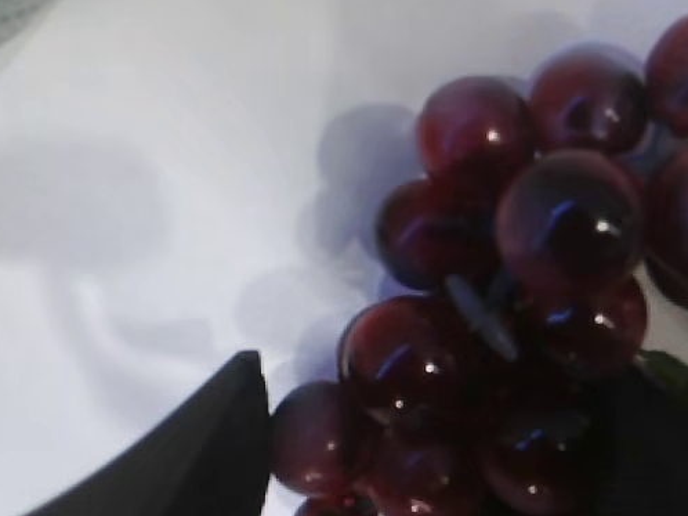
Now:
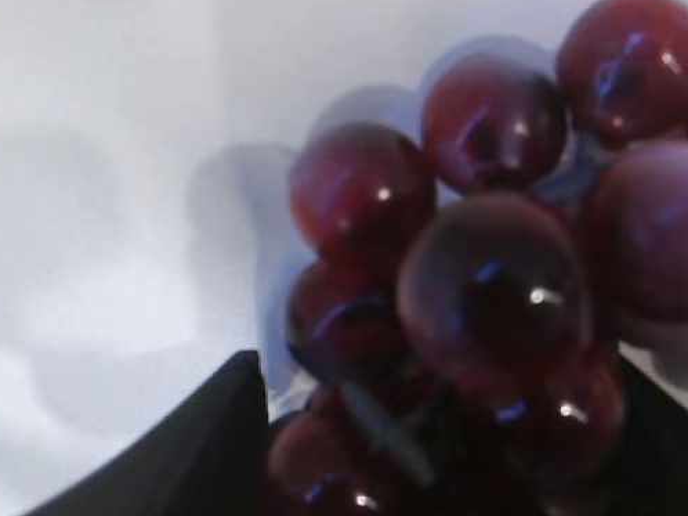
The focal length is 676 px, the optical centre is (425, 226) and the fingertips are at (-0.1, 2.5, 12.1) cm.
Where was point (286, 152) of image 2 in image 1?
[407, 115]
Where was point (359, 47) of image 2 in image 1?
[474, 41]
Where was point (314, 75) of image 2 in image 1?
[433, 59]
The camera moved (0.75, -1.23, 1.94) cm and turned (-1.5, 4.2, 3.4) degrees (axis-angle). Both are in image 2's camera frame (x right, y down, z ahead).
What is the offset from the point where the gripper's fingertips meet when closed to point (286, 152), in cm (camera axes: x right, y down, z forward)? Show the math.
Same point in image 1: (407, 115)
Lens distortion: small
Without the rotation = (407, 115) rotated by (1.5, -4.2, -3.4) degrees = (350, 99)
Shift in x = 350 − 286 = 64 px
Pixels from centre = 350 − 425 = -75 px
Depth = (focal length × move right − pixels from centre × move ahead) ÷ shift = (676 × 0.75 − (-75) × 1.94) ÷ 64 = (507 − (-145.5)) ÷ 64 = 652.5 ÷ 64 = 10.2 cm
Right of the camera = (x − centre x) × depth ÷ focal length = (286 − 425) × 10.2 ÷ 676 = -2.1 cm
Down from the camera = (y − centre y) × depth ÷ focal length = (152 − 226) × 10.2 ÷ 676 = -1.1 cm
Offset = (right, down, depth) − fingertips = (-2.1, -1.1, 10.2) − (-0.1, 2.5, 12.1) = (-2.0, -3.6, -1.9) cm
Between the fingers? no
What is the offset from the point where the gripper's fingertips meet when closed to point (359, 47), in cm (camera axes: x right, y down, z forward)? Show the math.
Same point in image 1: (474, 41)
Lens distortion: small
Without the rotation = (474, 41) rotated by (1.5, -4.2, -3.4) degrees = (413, 21)
Shift in x = 413 − 359 = 54 px
Pixels from centre = 413 − 425 = -12 px
Depth = (focal length × move right − pixels from centre × move ahead) ÷ shift = (676 × 0.75 − (-12) × 1.94) ÷ 54 = (507 − (-23.28)) ÷ 54 = 530.28 ÷ 54 = 9.8 cm
Right of the camera = (x − centre x) × depth ÷ focal length = (359 − 425) × 9.8 ÷ 676 = -1.0 cm
Down from the camera = (y − centre y) × depth ÷ focal length = (47 − 226) × 9.8 ÷ 676 = -2.6 cm
Offset = (right, down, depth) − fingertips = (-1.0, -2.6, 9.8) − (-0.1, 2.5, 12.1) = (-0.9, -5.1, -2.3) cm
Between the fingers? no
